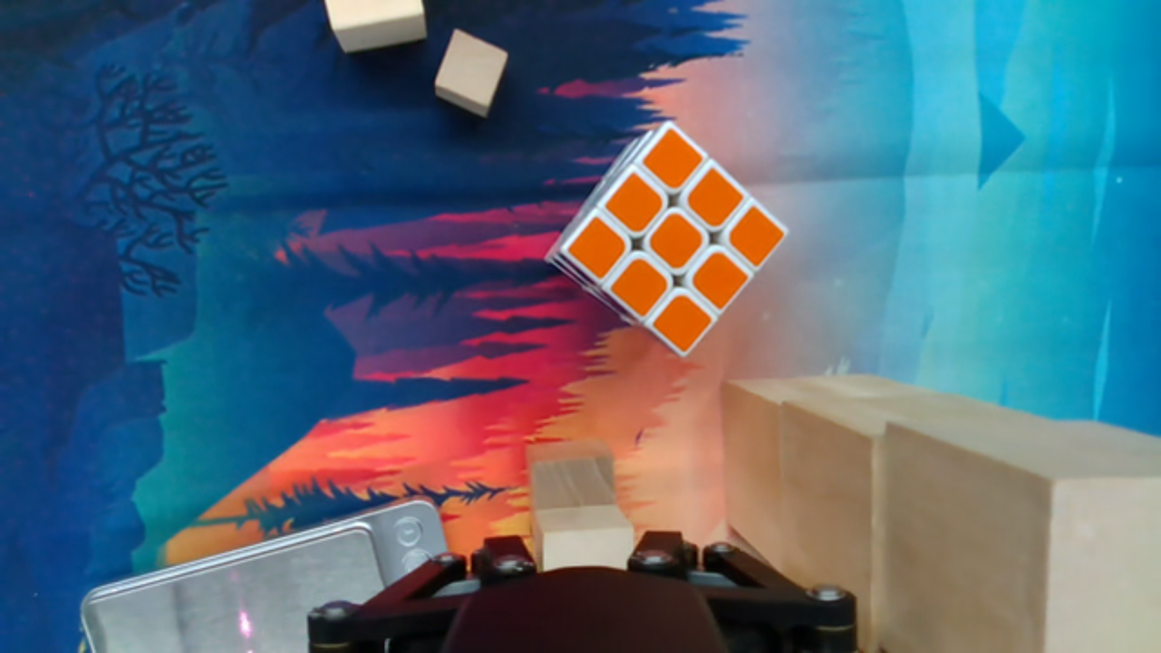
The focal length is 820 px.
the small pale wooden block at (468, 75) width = 20 mm.
